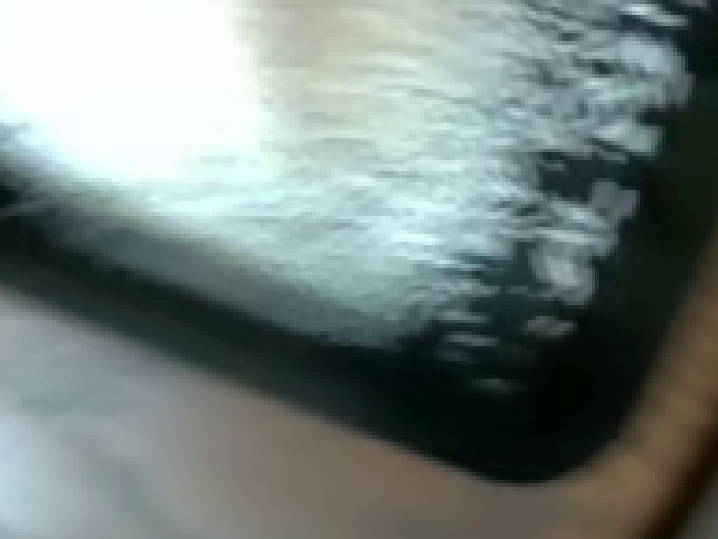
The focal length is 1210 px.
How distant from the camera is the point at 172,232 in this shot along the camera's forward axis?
262mm

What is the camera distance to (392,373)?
0.890ft

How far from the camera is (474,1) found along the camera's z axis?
0.864 feet

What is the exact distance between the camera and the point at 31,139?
0.26 meters

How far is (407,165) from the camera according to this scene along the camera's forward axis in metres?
0.27

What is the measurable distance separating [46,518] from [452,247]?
0.367ft

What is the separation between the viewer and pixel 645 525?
0.947 feet

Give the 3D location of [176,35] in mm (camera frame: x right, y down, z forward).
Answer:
(-39, -48, 256)

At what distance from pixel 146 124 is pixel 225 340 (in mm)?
49

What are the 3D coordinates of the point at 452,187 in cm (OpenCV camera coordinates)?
(1.9, -1.7, 26.9)

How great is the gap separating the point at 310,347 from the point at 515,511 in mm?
65

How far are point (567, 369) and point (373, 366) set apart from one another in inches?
1.73

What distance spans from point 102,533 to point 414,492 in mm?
74

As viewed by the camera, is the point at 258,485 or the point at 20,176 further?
the point at 258,485

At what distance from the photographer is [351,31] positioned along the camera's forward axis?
26.0cm

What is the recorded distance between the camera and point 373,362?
0.27 m

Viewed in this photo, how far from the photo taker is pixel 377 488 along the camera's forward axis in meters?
0.28

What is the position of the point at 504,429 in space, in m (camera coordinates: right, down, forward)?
(0.031, 0.036, 0.268)

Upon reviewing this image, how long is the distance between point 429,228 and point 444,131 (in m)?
0.02
